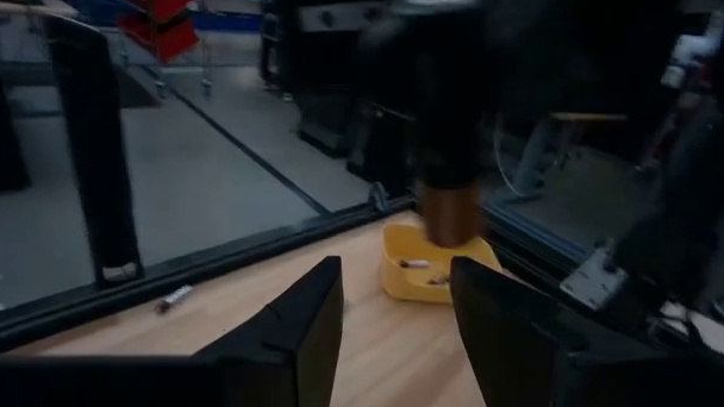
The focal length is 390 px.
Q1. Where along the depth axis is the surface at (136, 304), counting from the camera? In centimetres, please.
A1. Approx. 42.0 cm

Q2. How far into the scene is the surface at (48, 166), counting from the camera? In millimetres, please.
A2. Approx. 2214 mm

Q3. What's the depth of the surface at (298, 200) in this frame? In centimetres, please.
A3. Approx. 234.4 cm

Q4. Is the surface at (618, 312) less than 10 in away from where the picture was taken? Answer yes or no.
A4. No

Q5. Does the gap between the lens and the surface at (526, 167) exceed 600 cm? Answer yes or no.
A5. No

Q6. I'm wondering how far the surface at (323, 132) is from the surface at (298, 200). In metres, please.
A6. Approx. 0.845 m

